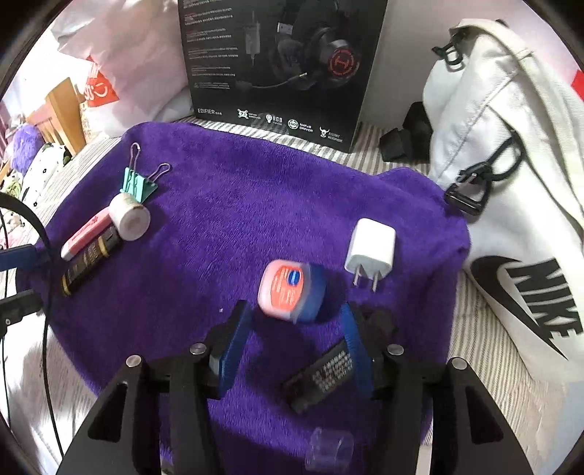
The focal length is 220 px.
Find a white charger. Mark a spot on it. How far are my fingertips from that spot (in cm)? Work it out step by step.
Where the fingertips would meet: at (298, 310), depth ≈ 12.9 cm
White charger: at (369, 256), depth ≈ 12.8 cm
Ahead = object depth − fingertip depth = 12.8 − 12.9 = -0.1 cm
Right of the fingertips ≈ 4.2 cm
Down from the fingertips ≈ -3.2 cm
Distance = √(ahead² + right² + down²) = √((-0.1)² + 4.2² + (-3.2)²) = 5.3 cm
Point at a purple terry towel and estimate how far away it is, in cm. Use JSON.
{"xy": [238, 203], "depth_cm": 17.1}
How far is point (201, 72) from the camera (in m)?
0.181
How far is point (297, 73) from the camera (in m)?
0.162
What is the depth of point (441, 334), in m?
0.103
